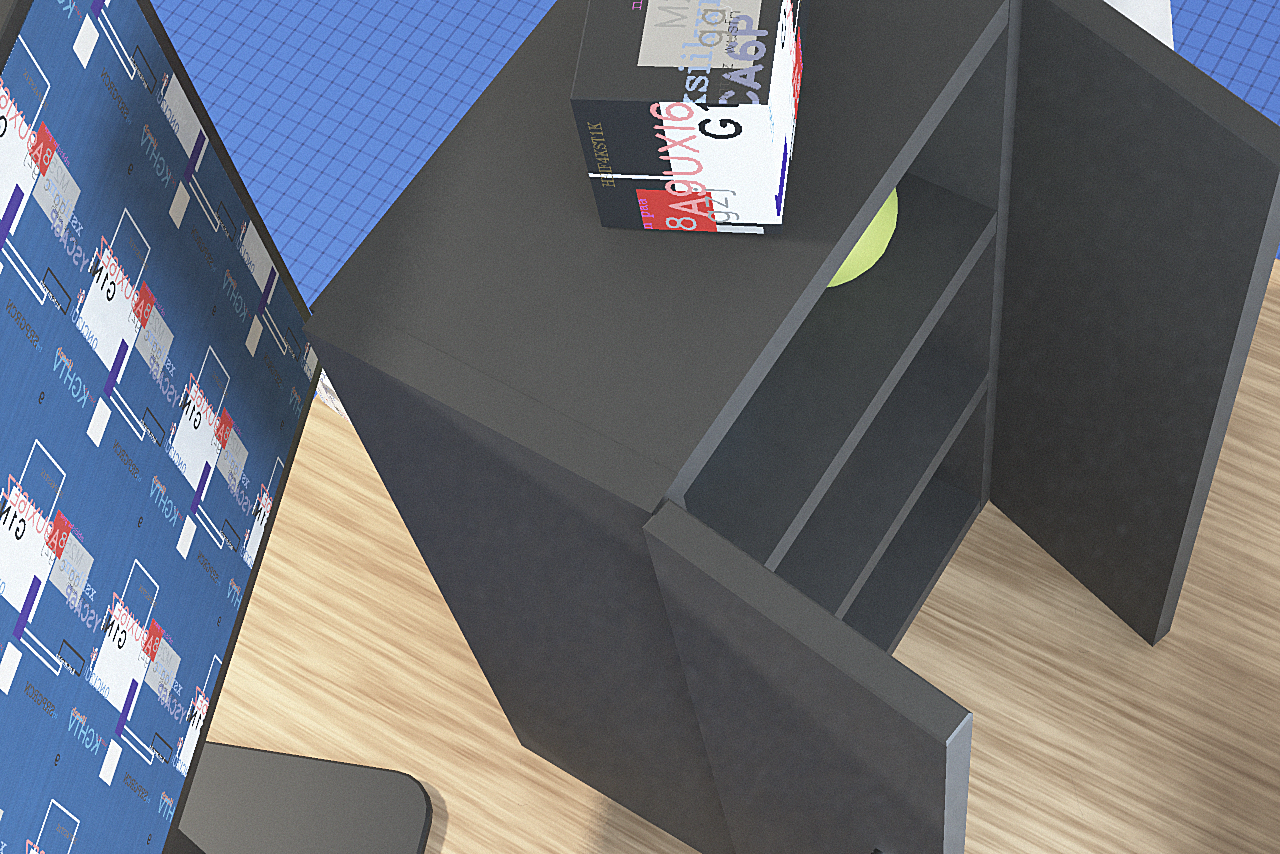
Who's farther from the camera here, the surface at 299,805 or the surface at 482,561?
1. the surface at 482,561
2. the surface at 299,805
2
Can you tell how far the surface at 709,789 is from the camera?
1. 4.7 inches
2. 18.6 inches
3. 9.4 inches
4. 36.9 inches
4
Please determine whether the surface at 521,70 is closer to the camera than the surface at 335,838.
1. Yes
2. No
1
